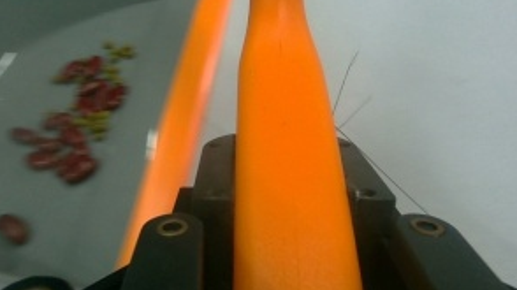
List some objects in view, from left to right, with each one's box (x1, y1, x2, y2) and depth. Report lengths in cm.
1. red bean: [11, 127, 39, 144], 18.8 cm
2. red bean: [26, 151, 62, 170], 18.0 cm
3. red bean: [35, 137, 62, 153], 18.4 cm
4. red bean: [44, 112, 72, 130], 19.1 cm
5. red bean: [55, 60, 86, 83], 20.9 cm
6. red bean: [58, 151, 81, 178], 17.7 cm
7. red bean: [60, 127, 86, 146], 18.4 cm
8. red bean: [60, 156, 98, 185], 17.4 cm
9. red bean: [72, 142, 90, 156], 17.9 cm
10. red bean: [76, 97, 97, 116], 19.3 cm
11. red bean: [84, 56, 102, 77], 20.8 cm
12. red bean: [93, 81, 111, 111], 19.6 cm
13. red bean: [106, 84, 127, 111], 19.3 cm

